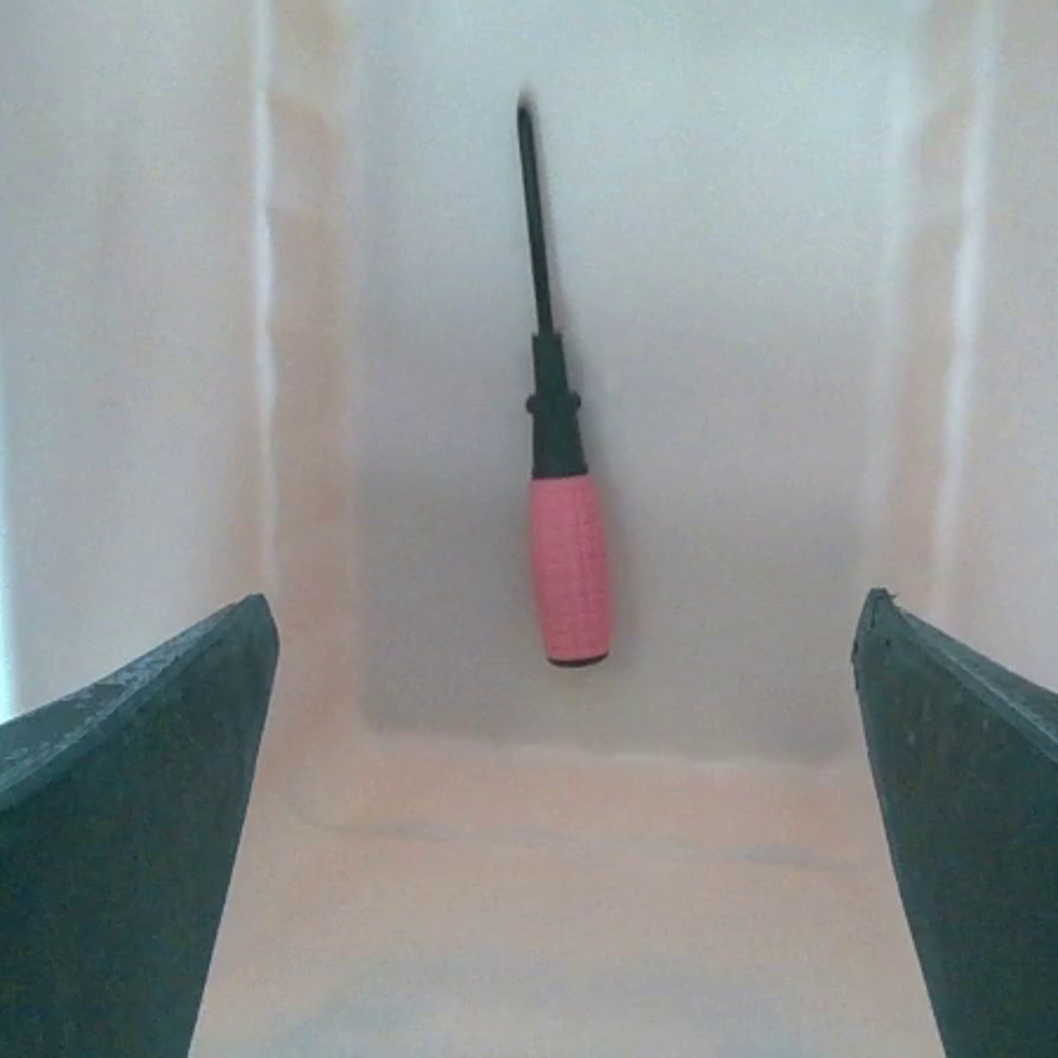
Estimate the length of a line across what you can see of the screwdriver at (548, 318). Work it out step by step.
True size ≈ 17.2 cm
Edges: (530, 96), (577, 666)
Apparent size = √((577 - 530)² + (666 - 96)²) = 572 px
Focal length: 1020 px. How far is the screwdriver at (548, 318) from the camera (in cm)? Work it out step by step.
Distance from the camera = focal length · true size / apparent size = 1020 · 17.2 / 572 = 30.7 cm
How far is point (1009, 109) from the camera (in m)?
0.29
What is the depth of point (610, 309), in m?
0.31
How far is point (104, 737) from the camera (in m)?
0.09
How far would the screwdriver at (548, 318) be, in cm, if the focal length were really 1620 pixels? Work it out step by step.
Distance from the camera = focal length · true size / apparent size = 1620 · 17.2 / 572 = 48.7 cm
